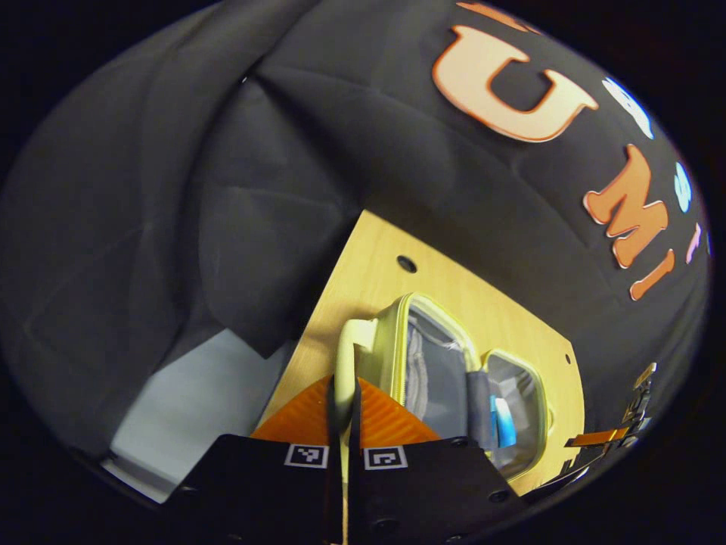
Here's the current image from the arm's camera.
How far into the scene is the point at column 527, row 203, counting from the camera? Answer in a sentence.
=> I'd say 0.464 m.
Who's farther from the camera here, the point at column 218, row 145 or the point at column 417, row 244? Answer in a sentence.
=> The farther one is the point at column 417, row 244.
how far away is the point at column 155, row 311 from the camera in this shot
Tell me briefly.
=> 0.464 m.
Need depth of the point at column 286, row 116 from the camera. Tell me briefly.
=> About 0.415 m from the camera.
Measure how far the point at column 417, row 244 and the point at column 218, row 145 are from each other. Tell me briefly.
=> roughly 0.607 m
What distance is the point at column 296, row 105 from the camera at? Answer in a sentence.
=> I'd say 0.396 m.
